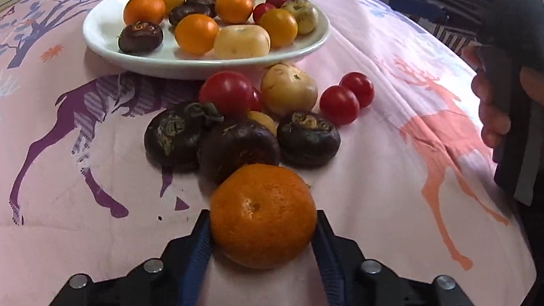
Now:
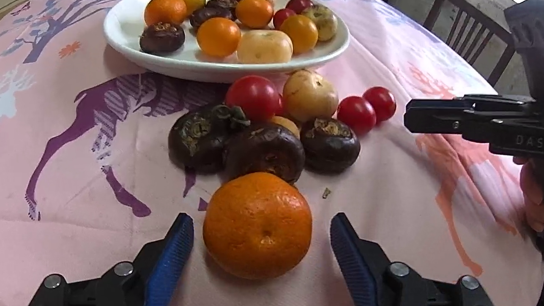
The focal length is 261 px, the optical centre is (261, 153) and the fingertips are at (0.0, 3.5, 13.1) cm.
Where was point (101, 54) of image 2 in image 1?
[82, 56]
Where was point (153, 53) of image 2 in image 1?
[131, 52]
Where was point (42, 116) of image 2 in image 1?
[25, 120]
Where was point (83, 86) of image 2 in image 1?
[63, 88]
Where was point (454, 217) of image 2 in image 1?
[442, 210]
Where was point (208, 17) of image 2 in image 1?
[186, 14]
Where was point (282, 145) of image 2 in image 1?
[256, 140]
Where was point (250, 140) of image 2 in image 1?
[223, 137]
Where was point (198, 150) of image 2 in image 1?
[173, 149]
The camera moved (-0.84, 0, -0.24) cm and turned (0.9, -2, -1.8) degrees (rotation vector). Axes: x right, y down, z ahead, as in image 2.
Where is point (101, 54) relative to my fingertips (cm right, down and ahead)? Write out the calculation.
Same point in image 1: (82, 56)
Lens distortion: too large to triangulate
Depth by eye ≈ 21.8 cm
Right of the camera ≈ -16.6 cm
Down from the camera ≈ -10.3 cm
From the fingertips = (right, down, depth) - fingertips = (-16.6, -10.3, 21.8) - (0.0, 3.5, 13.1) = (-16.6, -13.8, 8.7) cm
Would closing now pinch that exact spot? no
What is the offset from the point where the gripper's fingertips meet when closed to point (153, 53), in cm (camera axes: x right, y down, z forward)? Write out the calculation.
Same point in image 1: (131, 52)
Lens distortion: too large to triangulate
Depth by eye ≈ 20.2 cm
Right of the camera ≈ -9.5 cm
Down from the camera ≈ -8.8 cm
From the fingertips = (right, down, depth) - fingertips = (-9.5, -8.8, 20.2) - (0.0, 3.5, 13.1) = (-9.5, -12.3, 7.1) cm
Would closing now pinch that exact spot? no
